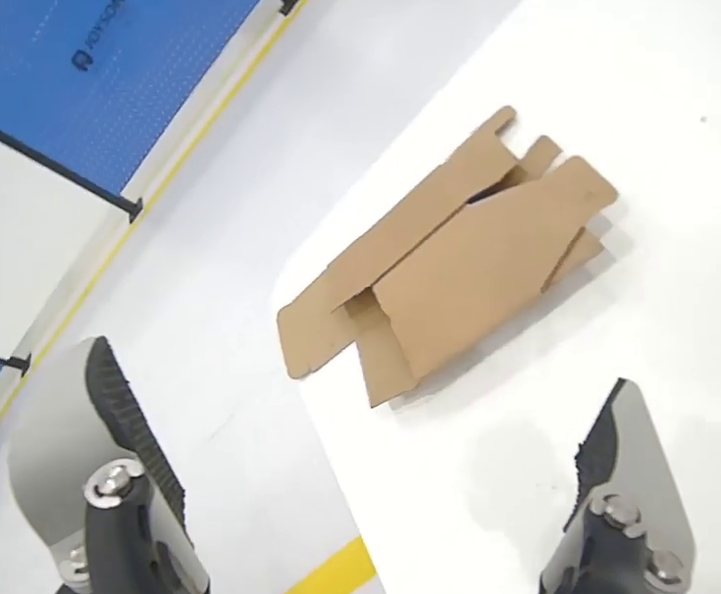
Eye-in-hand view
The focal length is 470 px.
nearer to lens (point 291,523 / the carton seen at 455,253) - The carton seen at 455,253
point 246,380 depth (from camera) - 1.39 m
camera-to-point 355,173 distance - 1.49 m
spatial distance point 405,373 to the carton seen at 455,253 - 0.08 m
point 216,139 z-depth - 2.30 m
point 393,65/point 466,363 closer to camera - Point 466,363
